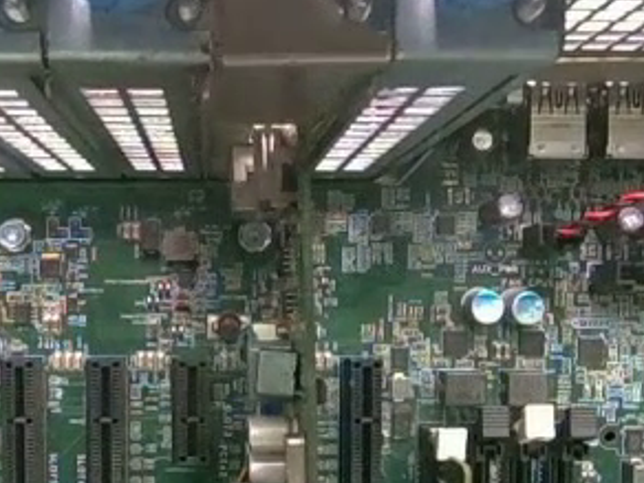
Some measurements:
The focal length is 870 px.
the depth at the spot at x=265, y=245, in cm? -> about 21.2 cm
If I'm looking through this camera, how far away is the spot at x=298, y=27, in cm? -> about 10.5 cm
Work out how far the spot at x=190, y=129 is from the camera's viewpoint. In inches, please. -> about 5.9 in
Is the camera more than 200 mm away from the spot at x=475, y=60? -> no
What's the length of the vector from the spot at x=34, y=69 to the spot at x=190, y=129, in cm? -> about 4.4 cm
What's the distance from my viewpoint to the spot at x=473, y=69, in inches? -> about 4.5 in
